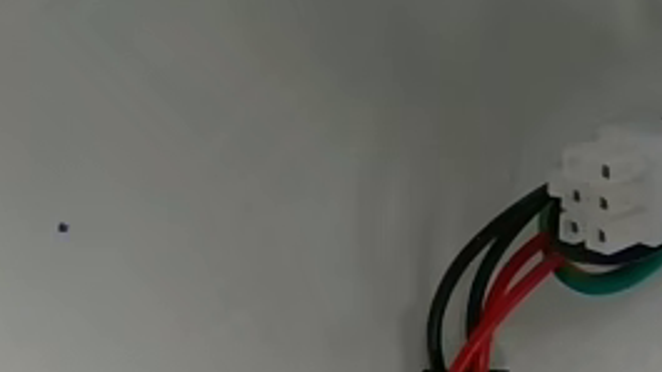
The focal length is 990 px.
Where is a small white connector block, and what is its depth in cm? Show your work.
Pixel: (650, 186)
Endpoints: (626, 126), (639, 243)
Apparent size = √((639 − 626)² + (243 − 126)²) = 118 px
Actual size ≈ 1.5 cm
Distance = focal length × actual size ÷ apparent size = 990 × 1.5 ÷ 118 = 12.6 cm
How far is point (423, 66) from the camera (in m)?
0.162
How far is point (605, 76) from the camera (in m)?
0.160
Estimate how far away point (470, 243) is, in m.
0.161
